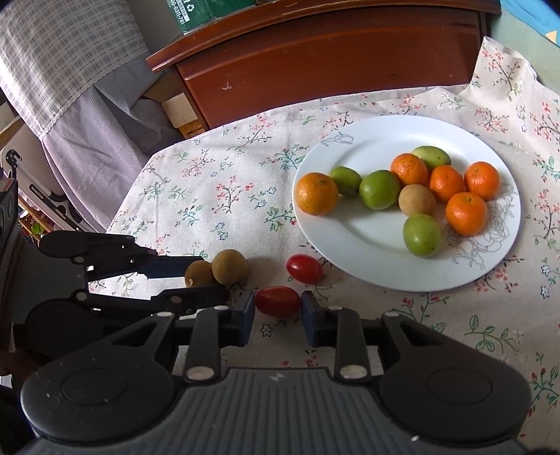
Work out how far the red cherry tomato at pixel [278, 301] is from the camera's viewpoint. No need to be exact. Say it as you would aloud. One hundred forty-one millimetres.
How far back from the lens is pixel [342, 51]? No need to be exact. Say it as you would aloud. Two hundred sixty-two millimetres.
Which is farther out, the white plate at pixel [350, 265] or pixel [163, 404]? The white plate at pixel [350, 265].
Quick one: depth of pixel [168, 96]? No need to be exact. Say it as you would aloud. Five hundred sixteen millimetres.
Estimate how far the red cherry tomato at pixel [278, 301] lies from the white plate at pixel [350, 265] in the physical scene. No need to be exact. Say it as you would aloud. Fifty-seven millimetres.
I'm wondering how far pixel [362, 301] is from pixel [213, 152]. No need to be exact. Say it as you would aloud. Two hundred eighty-six millimetres.
